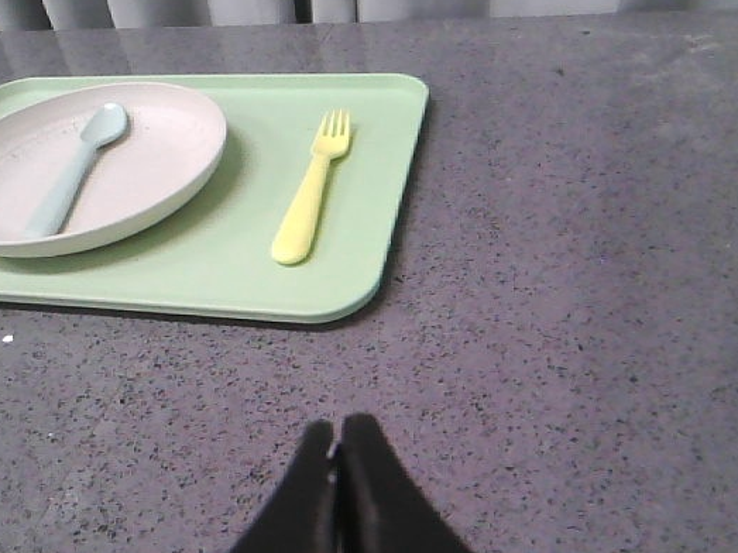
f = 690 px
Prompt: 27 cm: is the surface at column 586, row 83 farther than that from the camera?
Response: Yes

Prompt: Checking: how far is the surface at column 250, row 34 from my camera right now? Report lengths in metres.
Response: About 0.659 m

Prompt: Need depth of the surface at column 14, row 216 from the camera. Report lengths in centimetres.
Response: About 44.4 cm

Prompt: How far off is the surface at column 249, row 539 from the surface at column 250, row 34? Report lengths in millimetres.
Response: About 644 mm

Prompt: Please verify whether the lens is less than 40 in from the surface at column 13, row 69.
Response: Yes

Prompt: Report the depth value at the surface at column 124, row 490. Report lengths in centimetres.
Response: About 29.0 cm

